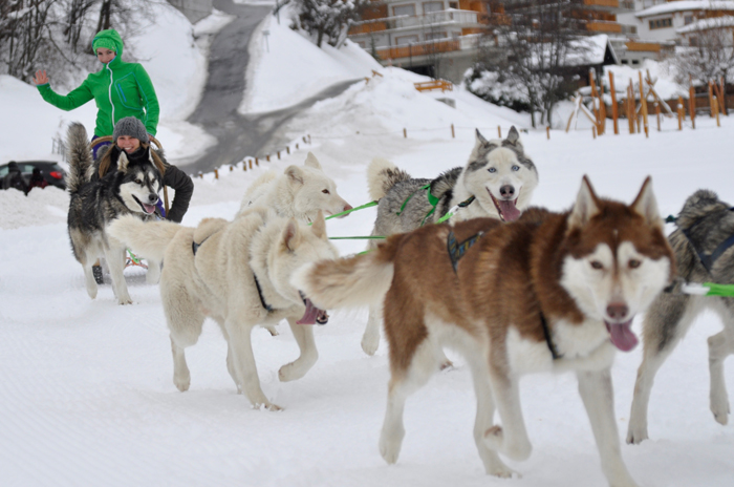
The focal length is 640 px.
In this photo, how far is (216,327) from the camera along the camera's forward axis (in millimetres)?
5914

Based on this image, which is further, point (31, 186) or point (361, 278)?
point (31, 186)

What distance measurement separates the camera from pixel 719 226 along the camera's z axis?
2820 mm

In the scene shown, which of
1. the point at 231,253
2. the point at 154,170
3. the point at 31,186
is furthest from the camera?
the point at 31,186

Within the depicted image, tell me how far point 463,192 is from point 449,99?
3017 cm

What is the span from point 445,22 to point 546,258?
151 ft

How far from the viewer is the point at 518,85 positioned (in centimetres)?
3616

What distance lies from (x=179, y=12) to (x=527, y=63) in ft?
72.2

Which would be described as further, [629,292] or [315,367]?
[315,367]

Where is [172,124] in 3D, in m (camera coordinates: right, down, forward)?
(-8.80, -5.38, 28.81)

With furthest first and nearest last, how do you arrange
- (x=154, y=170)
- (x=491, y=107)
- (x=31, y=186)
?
(x=491, y=107) > (x=31, y=186) > (x=154, y=170)

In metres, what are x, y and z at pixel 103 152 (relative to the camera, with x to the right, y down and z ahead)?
(-2.88, -0.99, 6.96)

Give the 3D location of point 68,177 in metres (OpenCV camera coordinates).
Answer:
(-3.57, -0.78, 7.62)

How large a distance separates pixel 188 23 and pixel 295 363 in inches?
1598

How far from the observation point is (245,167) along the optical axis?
1652cm

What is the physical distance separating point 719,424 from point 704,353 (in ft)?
3.63

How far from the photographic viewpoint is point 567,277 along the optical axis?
2.02m

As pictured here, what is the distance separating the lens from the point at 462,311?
8.05ft

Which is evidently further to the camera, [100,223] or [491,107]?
[491,107]

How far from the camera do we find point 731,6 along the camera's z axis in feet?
145

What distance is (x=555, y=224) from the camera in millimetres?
2195

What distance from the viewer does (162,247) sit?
4.52m

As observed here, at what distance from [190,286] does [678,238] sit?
286 cm
